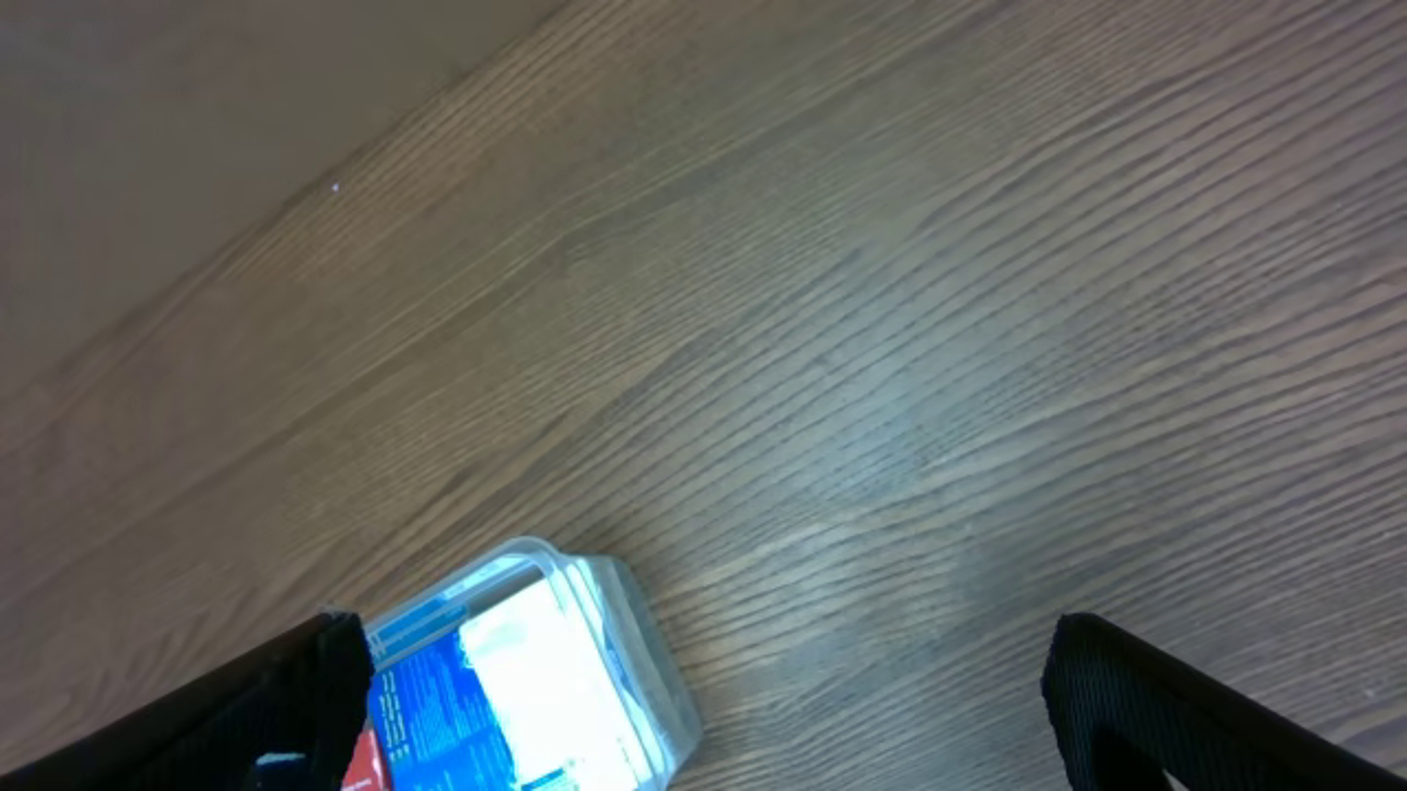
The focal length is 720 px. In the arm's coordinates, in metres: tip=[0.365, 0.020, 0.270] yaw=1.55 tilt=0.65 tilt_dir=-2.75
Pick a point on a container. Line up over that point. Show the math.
Container: pixel (629, 647)
Where the gripper would land: (863, 547)
Offset right in the picture: about -0.112 m
Offset up in the picture: about -0.049 m
Picture right, in the arm's axes = (cos(yaw), sin(yaw)) = (cos(1.55), sin(1.55)) = (0.021, 1.000)
Picture up, in the arm's axes = (-sin(yaw), cos(yaw)) = (-1.000, 0.021)
Move = offset right * picture right + offset up * picture up = -0.112 * (0.021, 1.000) + (-0.049) * (-1.000, 0.021) = (0.047, -0.113) m
Goal = tip + move = (0.365, 0.020) + (0.047, -0.113) = (0.412, -0.093) m
Length of the move = sqrt(0.047^2 + (-0.113)^2) = 0.122 m
Already lined up (within 0.02 m)? 0.122 >= 0.02, so no
